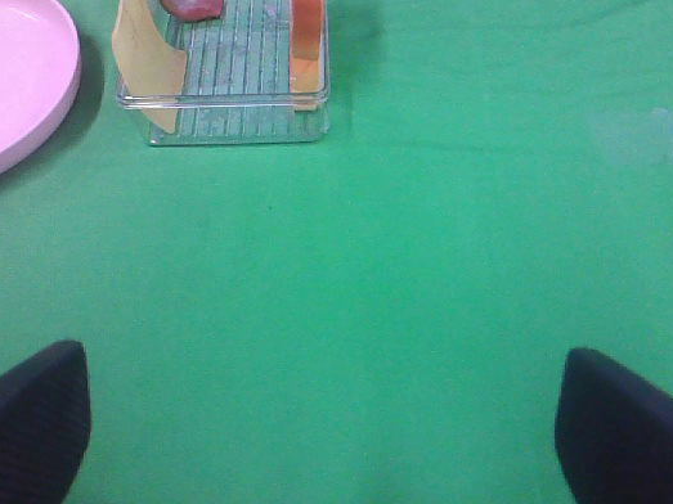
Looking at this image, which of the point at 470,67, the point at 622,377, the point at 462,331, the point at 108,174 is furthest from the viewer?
the point at 470,67

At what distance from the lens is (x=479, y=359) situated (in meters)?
0.345

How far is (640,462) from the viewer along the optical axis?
0.098 m

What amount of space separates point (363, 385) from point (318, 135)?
0.173 m

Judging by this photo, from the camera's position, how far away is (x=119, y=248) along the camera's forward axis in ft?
1.249

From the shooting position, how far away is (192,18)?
0.483 metres

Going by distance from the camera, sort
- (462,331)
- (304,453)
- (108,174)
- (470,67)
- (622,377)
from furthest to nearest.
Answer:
(470,67)
(108,174)
(462,331)
(304,453)
(622,377)

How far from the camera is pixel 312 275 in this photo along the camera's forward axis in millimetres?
371

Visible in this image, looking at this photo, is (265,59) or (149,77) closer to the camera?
(149,77)

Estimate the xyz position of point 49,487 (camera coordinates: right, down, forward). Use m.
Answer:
(-0.046, 0.038, 0.105)

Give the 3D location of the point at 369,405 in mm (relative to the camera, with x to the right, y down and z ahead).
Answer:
(17, 78, 332)

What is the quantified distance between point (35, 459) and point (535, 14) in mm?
489

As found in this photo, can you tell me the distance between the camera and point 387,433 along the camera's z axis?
32.5 centimetres

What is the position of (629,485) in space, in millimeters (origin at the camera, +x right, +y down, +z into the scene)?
(44, 35, 101)

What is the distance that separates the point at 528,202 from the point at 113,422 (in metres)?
0.267

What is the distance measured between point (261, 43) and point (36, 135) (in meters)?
0.173

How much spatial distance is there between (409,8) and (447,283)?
0.244 meters

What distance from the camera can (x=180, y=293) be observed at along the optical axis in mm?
365

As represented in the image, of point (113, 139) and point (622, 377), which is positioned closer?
point (622, 377)

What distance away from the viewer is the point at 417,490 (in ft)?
1.023

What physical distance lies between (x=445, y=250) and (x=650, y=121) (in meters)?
0.177

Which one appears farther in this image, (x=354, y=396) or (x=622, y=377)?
(x=354, y=396)

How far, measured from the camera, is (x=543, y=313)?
0.359 metres
